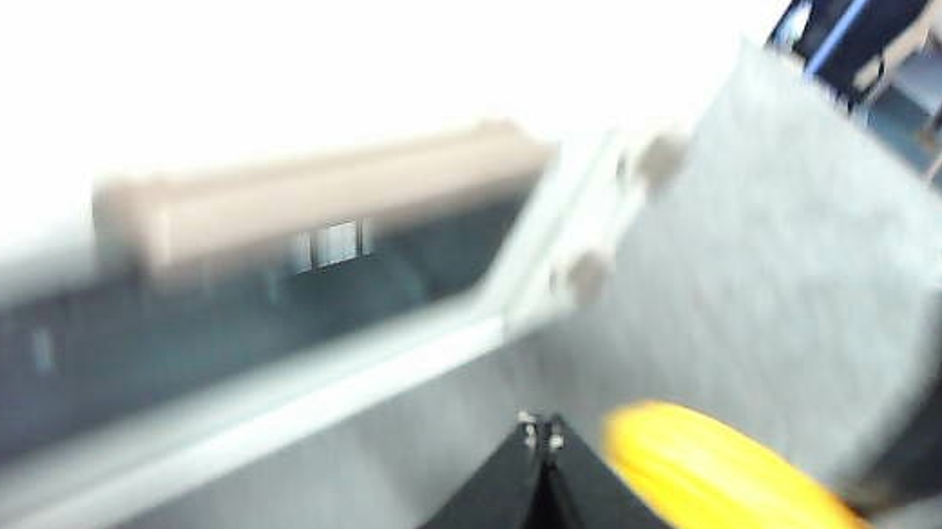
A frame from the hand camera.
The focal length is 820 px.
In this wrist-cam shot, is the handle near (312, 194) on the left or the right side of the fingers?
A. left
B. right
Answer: A
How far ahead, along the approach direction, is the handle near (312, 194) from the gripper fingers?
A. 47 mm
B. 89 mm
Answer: B
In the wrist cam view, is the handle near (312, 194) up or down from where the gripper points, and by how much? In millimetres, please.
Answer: up: 20 mm
